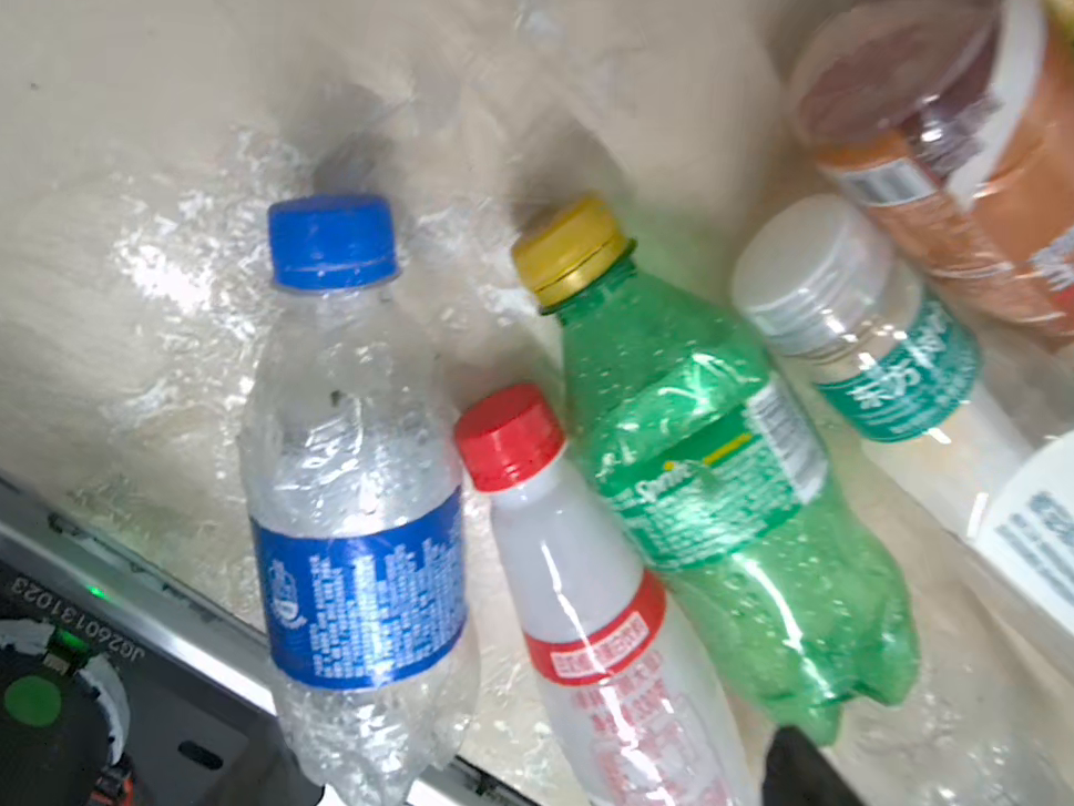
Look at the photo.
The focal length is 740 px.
Which is longer when measured in real life, the green bottle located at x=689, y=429 or the blue cap located at x=335, y=240? Answer: The green bottle.
In the photo, is the green bottle right or left of the blue cap located at x=335, y=240? Answer: Right.
Which direction in the image, down or up, should the green bottle be moved toward the blue cap located at x=335, y=240? Answer: Up.
